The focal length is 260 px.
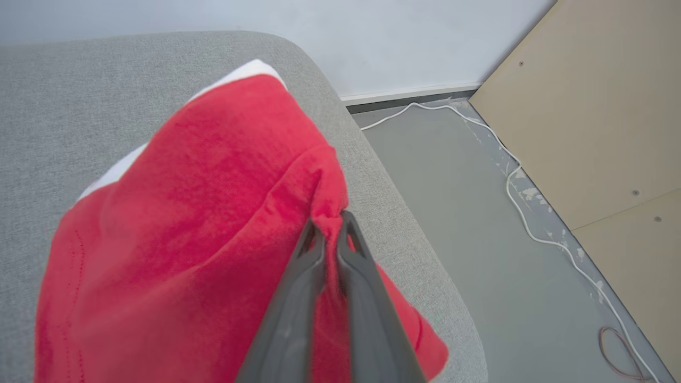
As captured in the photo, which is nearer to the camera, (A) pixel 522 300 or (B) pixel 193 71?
(B) pixel 193 71

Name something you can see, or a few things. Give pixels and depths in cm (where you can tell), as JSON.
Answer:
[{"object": "white cable", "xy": [517, 206]}, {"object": "grey cushion", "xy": [64, 96], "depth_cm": 21.0}, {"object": "folded red garment", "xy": [201, 212]}, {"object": "beige board", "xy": [601, 106], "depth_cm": 66.6}]

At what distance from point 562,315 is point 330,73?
2.800 ft

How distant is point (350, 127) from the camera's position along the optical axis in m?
0.312

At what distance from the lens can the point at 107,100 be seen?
22.0cm

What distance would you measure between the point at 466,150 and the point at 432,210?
11.08 inches

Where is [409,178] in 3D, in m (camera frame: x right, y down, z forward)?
(0.198, -0.030, 0.738)

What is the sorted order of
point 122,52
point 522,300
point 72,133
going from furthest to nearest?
point 522,300, point 122,52, point 72,133

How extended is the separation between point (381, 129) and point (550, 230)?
60.1cm

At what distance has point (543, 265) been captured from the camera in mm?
714

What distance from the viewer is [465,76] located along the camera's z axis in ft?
2.908

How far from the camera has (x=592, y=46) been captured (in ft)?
2.125

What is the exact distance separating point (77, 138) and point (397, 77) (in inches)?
28.15

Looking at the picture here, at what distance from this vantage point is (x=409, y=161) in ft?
2.514

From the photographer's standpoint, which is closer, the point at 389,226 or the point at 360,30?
the point at 389,226

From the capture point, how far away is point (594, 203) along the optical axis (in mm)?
741

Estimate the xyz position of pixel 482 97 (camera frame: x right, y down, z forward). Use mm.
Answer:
(516, -332, 939)

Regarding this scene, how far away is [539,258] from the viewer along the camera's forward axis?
723 millimetres
